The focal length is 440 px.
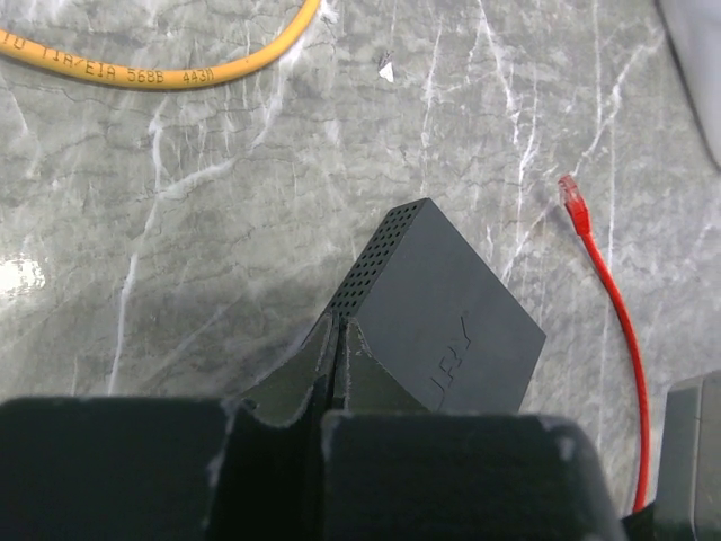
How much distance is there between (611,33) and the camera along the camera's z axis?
344mm

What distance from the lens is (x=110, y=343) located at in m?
0.134

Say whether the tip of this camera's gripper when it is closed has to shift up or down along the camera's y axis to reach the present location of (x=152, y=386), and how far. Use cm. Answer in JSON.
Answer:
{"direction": "down", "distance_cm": 1.8}

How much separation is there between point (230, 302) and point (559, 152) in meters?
0.236

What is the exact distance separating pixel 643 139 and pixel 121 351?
0.405 metres

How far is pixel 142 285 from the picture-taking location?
141mm

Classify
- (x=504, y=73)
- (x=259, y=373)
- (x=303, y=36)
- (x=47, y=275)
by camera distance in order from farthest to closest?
(x=504, y=73), (x=303, y=36), (x=259, y=373), (x=47, y=275)

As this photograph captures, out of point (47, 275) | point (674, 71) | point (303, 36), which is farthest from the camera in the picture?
point (674, 71)

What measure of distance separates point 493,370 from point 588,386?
5.21 inches

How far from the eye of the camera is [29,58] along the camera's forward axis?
4.88 inches

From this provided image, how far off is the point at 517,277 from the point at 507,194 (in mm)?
48

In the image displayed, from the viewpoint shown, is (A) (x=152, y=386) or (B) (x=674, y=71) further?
(B) (x=674, y=71)

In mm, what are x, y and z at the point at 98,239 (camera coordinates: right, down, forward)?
(-80, -10, 135)

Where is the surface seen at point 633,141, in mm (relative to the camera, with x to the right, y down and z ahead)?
(220, -106, 350)

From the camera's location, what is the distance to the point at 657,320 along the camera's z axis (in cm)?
34.6

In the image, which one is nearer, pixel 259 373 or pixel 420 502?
pixel 420 502

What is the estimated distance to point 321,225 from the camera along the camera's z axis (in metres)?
0.180

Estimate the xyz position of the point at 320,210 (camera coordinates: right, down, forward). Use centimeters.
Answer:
(-1.6, -2.6, 18.0)

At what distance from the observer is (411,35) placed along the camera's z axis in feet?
0.717

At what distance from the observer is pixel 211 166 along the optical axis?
15.6cm

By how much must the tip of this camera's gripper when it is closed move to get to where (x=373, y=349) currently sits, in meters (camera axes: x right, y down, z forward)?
(0.011, 0.010, 0.008)

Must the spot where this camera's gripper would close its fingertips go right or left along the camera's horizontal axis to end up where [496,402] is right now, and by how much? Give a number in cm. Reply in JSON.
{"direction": "right", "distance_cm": 6.5}

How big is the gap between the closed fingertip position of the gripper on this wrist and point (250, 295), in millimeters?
37

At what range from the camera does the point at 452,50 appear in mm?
235

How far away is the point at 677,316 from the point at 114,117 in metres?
0.424

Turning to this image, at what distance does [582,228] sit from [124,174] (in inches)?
9.49

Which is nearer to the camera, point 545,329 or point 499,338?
point 499,338
